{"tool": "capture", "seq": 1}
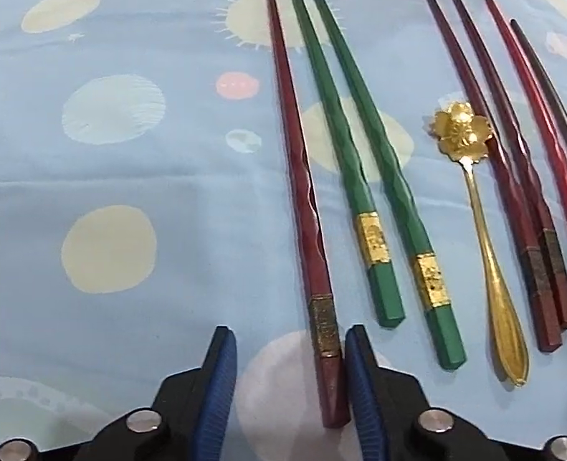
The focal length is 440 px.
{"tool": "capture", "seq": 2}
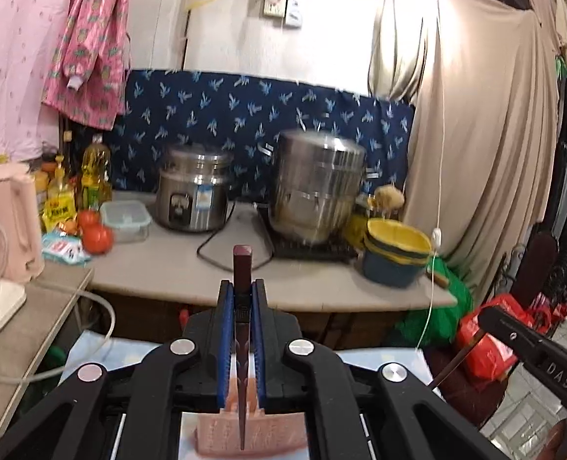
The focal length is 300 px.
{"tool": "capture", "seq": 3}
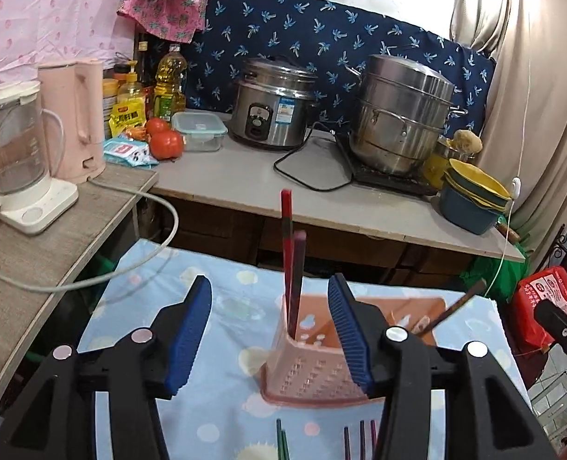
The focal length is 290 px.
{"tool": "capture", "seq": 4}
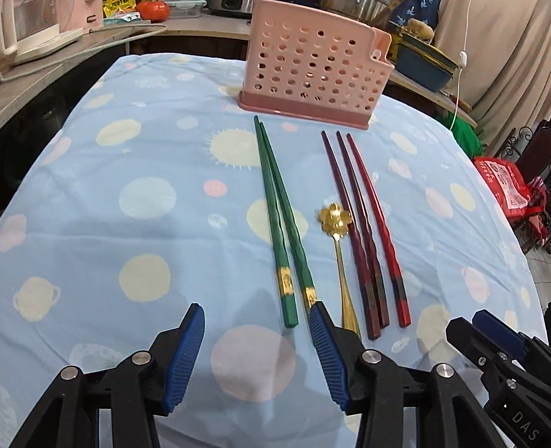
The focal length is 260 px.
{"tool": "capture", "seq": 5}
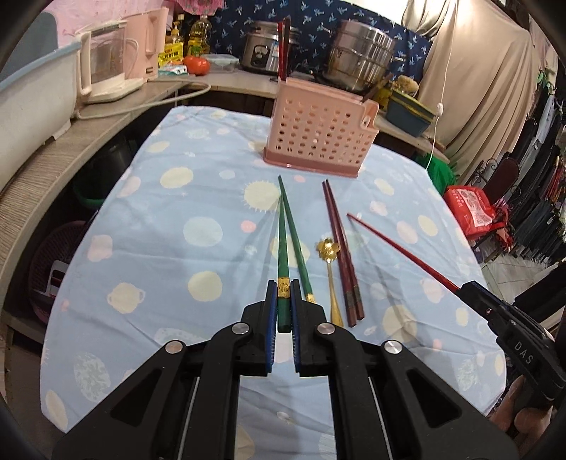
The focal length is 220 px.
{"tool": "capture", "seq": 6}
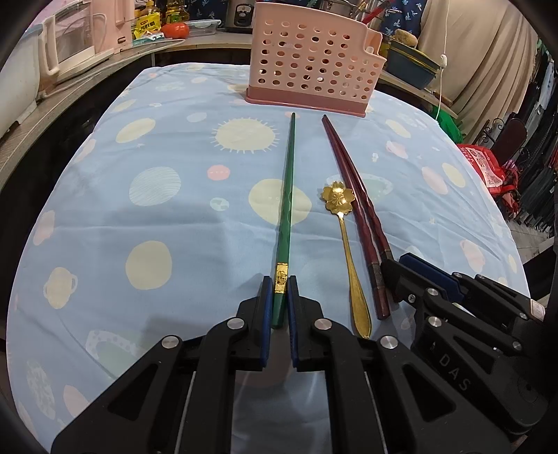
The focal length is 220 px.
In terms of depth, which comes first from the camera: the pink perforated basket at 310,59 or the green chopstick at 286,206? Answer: the green chopstick
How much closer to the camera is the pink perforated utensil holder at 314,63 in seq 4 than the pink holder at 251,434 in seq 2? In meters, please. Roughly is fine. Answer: 0.07 m
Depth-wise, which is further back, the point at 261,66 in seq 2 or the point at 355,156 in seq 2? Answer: the point at 261,66 in seq 2
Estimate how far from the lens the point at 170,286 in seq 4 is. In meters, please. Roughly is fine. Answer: 0.15 m
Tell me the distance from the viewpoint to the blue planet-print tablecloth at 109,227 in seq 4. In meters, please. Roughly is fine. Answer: 0.16 m
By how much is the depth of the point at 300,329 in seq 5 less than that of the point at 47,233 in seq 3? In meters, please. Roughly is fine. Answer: 0.26 m
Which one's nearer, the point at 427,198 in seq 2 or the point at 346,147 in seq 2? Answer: the point at 346,147 in seq 2
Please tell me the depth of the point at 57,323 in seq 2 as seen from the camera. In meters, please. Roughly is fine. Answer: 0.42 m
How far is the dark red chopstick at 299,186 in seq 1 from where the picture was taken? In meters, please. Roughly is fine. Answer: 0.16 m
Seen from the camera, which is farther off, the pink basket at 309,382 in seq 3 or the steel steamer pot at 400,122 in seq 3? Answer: the steel steamer pot
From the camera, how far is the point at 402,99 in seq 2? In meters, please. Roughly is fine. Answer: 1.17 m
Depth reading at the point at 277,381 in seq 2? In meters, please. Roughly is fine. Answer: 0.07 m
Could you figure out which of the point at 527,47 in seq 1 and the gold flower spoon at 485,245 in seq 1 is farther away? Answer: the point at 527,47 in seq 1
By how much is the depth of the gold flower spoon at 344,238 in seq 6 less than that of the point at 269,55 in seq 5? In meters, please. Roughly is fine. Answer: 0.54 m
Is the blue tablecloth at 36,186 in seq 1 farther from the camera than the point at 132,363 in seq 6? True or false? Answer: true
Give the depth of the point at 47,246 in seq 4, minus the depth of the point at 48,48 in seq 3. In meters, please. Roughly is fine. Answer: -0.28 m
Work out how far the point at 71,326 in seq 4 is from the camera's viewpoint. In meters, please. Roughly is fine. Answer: 0.11 m
